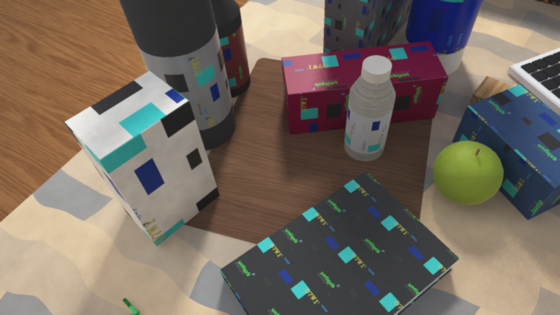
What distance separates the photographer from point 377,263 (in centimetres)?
41.2

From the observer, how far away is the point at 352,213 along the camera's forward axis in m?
0.447

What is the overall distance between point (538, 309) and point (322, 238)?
21.8cm

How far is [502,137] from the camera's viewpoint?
0.451m

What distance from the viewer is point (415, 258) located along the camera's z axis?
413 mm

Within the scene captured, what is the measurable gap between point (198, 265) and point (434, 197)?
281 mm

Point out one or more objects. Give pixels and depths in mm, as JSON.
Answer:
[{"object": "bottle", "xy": [369, 110], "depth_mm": 450}, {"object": "box", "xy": [519, 146], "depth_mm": 442}, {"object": "bolt", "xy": [131, 307], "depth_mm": 422}]

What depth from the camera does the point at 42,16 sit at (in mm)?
2353

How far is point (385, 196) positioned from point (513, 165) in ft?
0.461

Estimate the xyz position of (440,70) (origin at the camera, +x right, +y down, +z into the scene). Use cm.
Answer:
(19.6, -10.6, 50.7)

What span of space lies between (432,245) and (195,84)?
0.994 ft

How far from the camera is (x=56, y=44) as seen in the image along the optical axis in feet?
7.173

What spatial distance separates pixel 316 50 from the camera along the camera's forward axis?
661 mm

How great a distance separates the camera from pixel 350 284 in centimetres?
40.0

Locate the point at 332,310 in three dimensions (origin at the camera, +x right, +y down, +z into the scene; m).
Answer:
(0.049, 0.143, 0.386)

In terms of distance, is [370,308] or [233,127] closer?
[370,308]

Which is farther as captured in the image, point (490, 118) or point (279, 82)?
point (279, 82)

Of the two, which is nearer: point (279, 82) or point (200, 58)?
point (200, 58)
